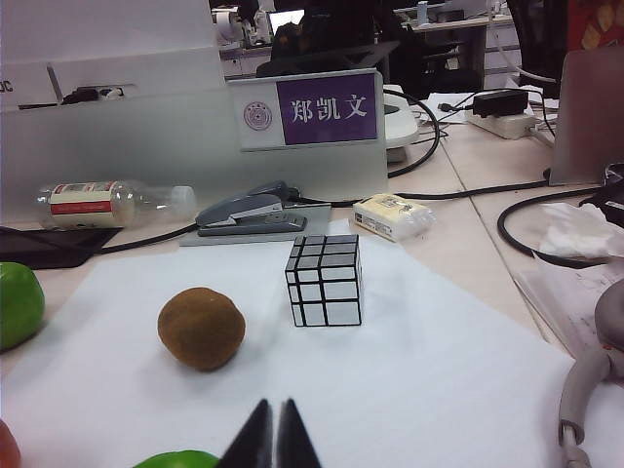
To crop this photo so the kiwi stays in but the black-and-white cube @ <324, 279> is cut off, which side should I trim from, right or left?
right

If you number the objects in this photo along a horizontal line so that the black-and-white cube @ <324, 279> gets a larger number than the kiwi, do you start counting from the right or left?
left

